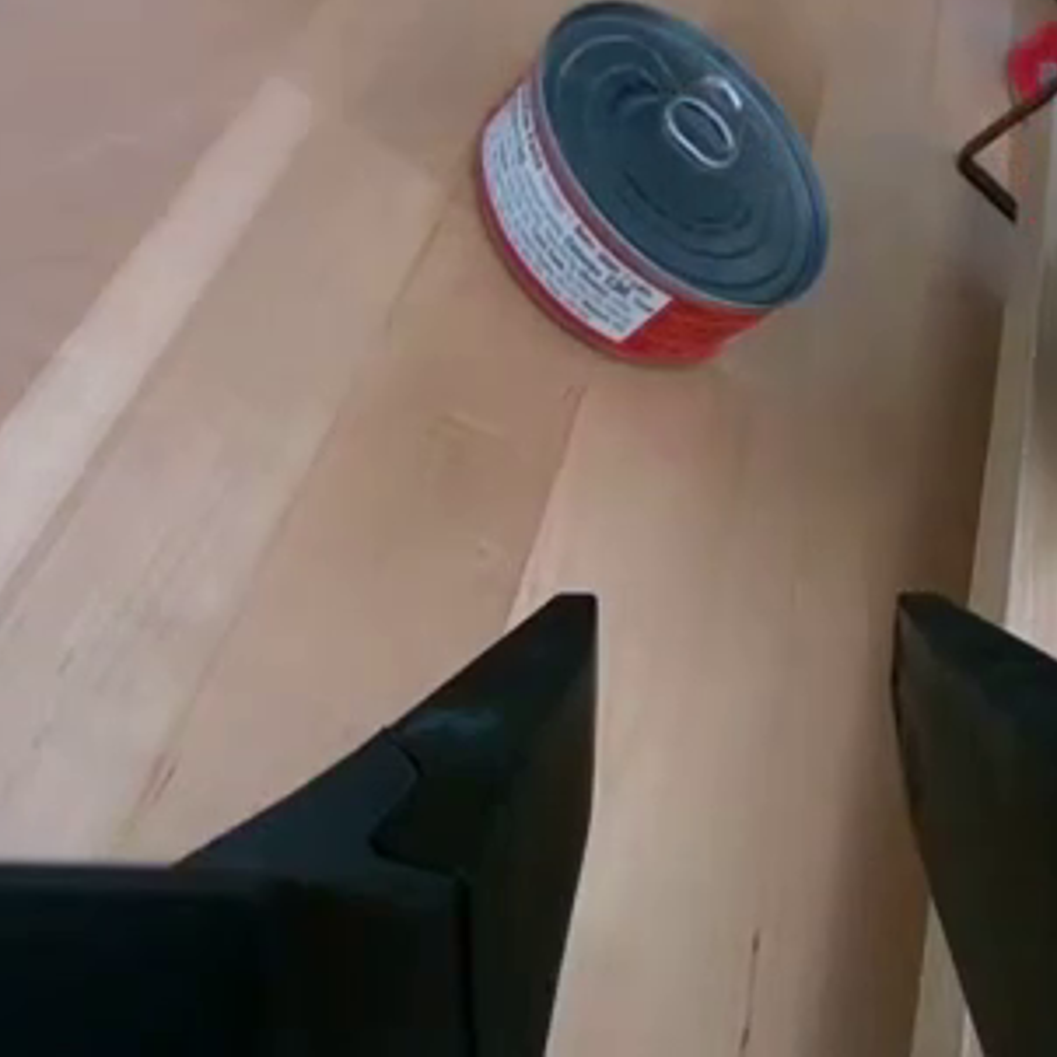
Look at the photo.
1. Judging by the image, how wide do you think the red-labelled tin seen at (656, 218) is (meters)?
0.076m
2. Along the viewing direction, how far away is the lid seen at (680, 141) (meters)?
0.271m
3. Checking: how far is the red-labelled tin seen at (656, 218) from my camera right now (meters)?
0.254m
